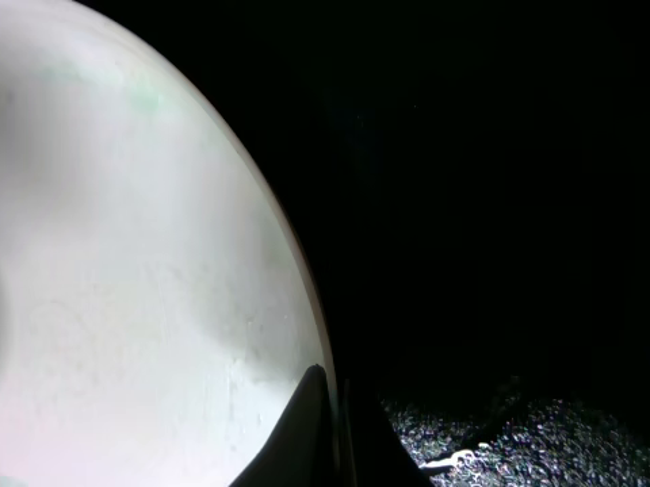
> depth from camera for the spot at <578, 448>
I need it in metres.
0.090 metres.
> Which one is farther, camera-wise: the spot at <61, 307> or the spot at <195, 135>?
The spot at <61, 307>.
> The spot at <172, 157> is how far from the spot at <578, 448> (metres)?
0.115 metres.
> The spot at <172, 157> — depth (metres)?
0.113 metres.
> What's the distance from my viewpoint to the spot at <332, 125> (metres)?
0.098 metres.
> What distance is the spot at <62, 209> from the camera at (metres)?
0.128 metres.
> How far off is the spot at <373, 180> from whoever took this picture (metres)?
0.097 metres.
